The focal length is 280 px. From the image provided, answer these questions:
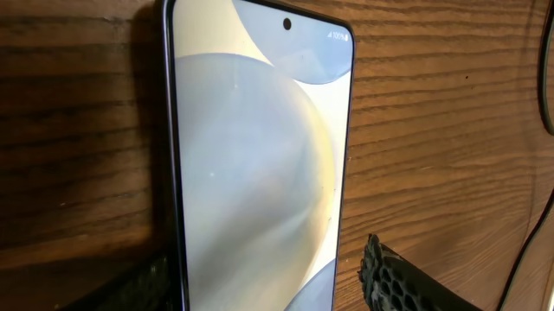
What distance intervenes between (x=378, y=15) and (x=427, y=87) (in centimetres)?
5.3

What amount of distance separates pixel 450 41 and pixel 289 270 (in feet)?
0.488

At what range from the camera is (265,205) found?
97 mm

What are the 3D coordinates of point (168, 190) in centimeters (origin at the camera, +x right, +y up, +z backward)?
(-3.4, -1.1, -8.8)

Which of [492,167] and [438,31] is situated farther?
[492,167]

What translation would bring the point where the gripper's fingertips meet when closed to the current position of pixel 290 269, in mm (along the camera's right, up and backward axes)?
(6, -11, -16)

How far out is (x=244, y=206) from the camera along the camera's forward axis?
3.63 inches

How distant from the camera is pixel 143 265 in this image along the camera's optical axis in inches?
2.87

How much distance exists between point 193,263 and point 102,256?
0.027 metres

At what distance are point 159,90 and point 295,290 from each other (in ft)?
0.301

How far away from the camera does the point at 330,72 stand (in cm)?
10.2

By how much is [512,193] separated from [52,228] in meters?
0.327

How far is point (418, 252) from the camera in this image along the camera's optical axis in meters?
0.187

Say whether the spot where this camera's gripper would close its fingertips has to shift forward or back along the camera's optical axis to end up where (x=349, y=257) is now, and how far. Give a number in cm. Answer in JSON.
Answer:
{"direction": "forward", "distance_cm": 5.3}

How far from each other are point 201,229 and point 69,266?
38 millimetres

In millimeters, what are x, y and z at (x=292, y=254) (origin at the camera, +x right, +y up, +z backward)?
(6, -38, -110)

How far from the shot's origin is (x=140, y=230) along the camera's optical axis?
0.089 m

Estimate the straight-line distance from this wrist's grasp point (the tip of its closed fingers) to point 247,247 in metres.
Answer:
0.010

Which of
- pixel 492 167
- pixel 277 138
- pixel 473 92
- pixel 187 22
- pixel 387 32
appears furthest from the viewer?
pixel 492 167

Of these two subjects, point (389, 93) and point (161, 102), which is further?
point (389, 93)

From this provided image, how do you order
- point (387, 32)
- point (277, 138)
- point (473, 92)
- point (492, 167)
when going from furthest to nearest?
point (492, 167) > point (473, 92) > point (387, 32) > point (277, 138)

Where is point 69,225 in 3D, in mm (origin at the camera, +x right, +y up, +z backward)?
(-58, -20, -78)

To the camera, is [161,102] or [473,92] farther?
[473,92]

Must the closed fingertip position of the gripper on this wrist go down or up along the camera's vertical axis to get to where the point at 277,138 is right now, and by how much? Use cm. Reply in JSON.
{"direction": "up", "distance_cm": 4.0}

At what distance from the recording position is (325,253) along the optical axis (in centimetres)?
12.2

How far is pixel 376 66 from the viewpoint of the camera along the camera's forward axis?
129 mm

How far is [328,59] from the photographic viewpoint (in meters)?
0.100
